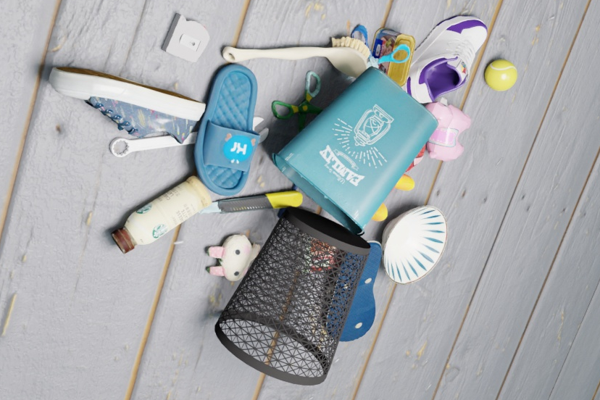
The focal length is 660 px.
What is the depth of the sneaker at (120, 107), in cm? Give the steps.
Edge pixels: (49, 75), (201, 116)
Physical span parallel to the image plane ≈ 22.8 cm
Span in pixels = √((201 − 49)² + (116 − 75)²) = 157 px
Depth = focal length × physical span ÷ span in pixels = 660 × 22.8 ÷ 157 = 95.8 cm
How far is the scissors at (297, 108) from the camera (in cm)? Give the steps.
Edge pixels: (274, 117), (320, 78)
Physical span parallel to the image plane ≈ 10.6 cm
Span in pixels = √((320 − 274)² + (117 − 78)²) = 60 px
Depth = focal length × physical span ÷ span in pixels = 660 × 10.6 ÷ 60 = 116.6 cm
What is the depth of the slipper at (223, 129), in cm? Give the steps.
Edge pixels: (249, 69), (213, 192)
Physical span parallel to the image plane ≈ 20.6 cm
Span in pixels = √((249 − 213)² + (192 − 69)²) = 128 px
Depth = focal length × physical span ÷ span in pixels = 660 × 20.6 ÷ 128 = 106.2 cm
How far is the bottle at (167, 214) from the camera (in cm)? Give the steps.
Edge pixels: (116, 244), (205, 186)
Physical span parallel to the image plane ≈ 16.9 cm
Span in pixels = √((205 − 116)² + (244 − 186)²) = 106 px
Depth = focal length × physical span ÷ span in pixels = 660 × 16.9 ÷ 106 = 105.2 cm
